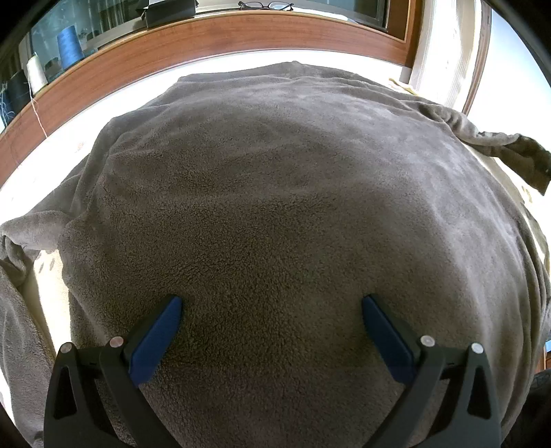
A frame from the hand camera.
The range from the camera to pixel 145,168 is 6 inches.
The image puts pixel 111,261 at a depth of 4 inches.
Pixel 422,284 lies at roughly 4 inches from the camera.
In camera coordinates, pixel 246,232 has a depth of 5 inches.
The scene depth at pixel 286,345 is 4 inches.
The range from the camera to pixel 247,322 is 4 inches.
